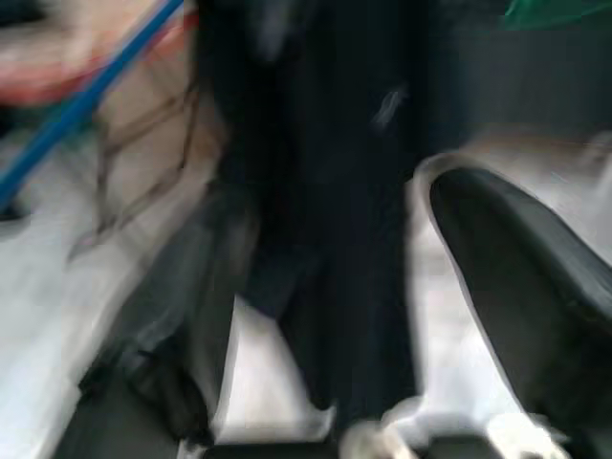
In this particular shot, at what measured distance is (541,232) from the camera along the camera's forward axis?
2.53 inches

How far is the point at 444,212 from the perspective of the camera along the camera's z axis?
3.70 inches

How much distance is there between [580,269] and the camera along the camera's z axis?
5.8 centimetres

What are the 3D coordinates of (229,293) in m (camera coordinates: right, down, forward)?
(-0.015, 0.013, 0.073)

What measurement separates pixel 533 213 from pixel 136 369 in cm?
7.1

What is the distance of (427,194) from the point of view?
104 millimetres

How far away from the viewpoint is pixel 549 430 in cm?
6.7

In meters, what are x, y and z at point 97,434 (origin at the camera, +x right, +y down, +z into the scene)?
(-0.029, 0.029, 0.052)

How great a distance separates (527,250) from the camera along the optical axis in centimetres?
6.4

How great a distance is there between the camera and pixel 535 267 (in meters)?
0.062

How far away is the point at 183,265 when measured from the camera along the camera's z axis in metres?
0.062

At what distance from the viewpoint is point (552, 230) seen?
0.065 meters

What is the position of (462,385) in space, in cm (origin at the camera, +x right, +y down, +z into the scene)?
(32.2, 33.9, 79.9)

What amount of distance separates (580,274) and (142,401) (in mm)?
69
